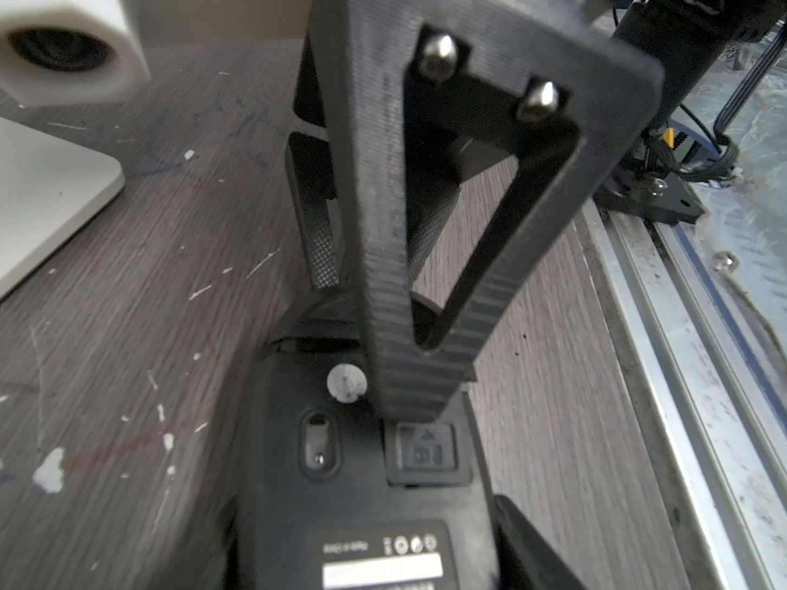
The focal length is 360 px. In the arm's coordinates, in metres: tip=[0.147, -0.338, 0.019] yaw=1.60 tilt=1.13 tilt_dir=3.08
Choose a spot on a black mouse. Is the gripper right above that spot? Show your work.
Black mouse: at (360, 507)
Where the gripper would land: (361, 518)
Gap right in the image ~ -0.005 m
Gap up in the image ~ -0.003 m
Image right, in the arm's axes = (cos(yaw), sin(yaw)) = (cos(1.60), sin(1.60)) = (-0.029, 1.000)
Image up, in the arm's axes = (-sin(yaw), cos(yaw)) = (-1.000, -0.029)
Move = gap right * image right + gap up * image up = -0.005 * (-0.029, 1.000) + (-0.003) * (-1.000, -0.029) = (0.003, -0.005) m
Goal = tip + move = (0.147, -0.338) + (0.003, -0.005) = (0.150, -0.343) m
Length of the move = sqrt(0.003**2 + (-0.005)**2) = 0.006 m
Lined up (within 0.02 m)? 0.006 < 0.02, so yes
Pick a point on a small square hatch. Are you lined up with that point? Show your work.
Small square hatch: at (427, 453)
Where the gripper would land: (361, 518)
Gap right in the image ~ 0.009 m
Gap up in the image ~ 0.008 m
Image right, in the arm's axes = (cos(yaw), sin(yaw)) = (cos(1.60), sin(1.60)) = (-0.029, 1.000)
Image up, in the arm's axes = (-sin(yaw), cos(yaw)) = (-1.000, -0.029)
Move = gap right * image right + gap up * image up = 0.009 * (-0.029, 1.000) + 0.008 * (-1.000, -0.029) = (-0.008, 0.009) m
Goal = tip + move = (0.147, -0.338) + (-0.008, 0.009) = (0.139, -0.329) m
Length of the move = sqrt((-0.008)**2 + 0.009**2) = 0.012 m
Lined up (within 0.02 m)? 0.012 < 0.02, so yes
